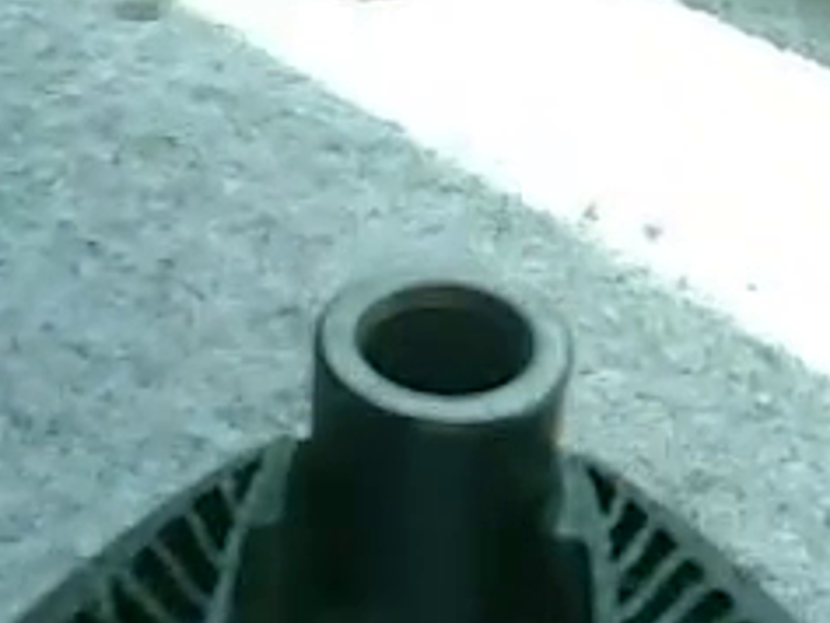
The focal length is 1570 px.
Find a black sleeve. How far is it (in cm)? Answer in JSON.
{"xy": [443, 467], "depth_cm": 10.5}
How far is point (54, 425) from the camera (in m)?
0.268
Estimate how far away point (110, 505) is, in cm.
25.6
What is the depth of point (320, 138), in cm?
33.7
